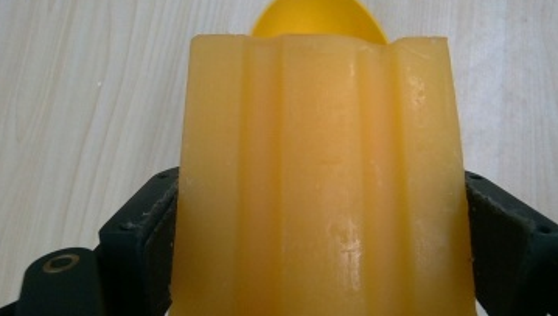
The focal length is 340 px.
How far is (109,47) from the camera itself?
0.247 metres

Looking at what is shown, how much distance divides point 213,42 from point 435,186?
6.4 cm

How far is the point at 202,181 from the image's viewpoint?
7.9 centimetres

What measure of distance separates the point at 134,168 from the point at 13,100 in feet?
0.371

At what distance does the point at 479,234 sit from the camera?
76 millimetres

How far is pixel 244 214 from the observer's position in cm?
7.6

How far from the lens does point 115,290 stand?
0.067 metres

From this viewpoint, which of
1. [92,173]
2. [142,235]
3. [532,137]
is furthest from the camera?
[92,173]

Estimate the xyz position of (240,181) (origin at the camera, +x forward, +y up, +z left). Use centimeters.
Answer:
(7.8, -0.5, 0.9)

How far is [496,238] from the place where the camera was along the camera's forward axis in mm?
71

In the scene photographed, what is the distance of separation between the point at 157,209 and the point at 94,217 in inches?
7.10

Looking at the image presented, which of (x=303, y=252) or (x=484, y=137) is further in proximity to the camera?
(x=484, y=137)

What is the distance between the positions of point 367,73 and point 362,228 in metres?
0.037

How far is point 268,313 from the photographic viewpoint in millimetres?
71

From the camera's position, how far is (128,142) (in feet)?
0.753

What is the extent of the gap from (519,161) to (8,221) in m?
0.330

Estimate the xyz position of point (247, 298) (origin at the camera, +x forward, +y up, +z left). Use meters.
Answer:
(0.073, -0.030, 0.007)

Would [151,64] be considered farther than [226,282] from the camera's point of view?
Yes

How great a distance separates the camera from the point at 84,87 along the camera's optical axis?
0.243m

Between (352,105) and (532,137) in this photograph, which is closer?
(352,105)

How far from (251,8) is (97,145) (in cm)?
14.2

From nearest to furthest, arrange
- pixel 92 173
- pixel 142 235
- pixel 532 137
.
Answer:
1. pixel 142 235
2. pixel 532 137
3. pixel 92 173

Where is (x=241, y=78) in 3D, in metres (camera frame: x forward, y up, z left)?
(0.083, 0.019, 0.009)
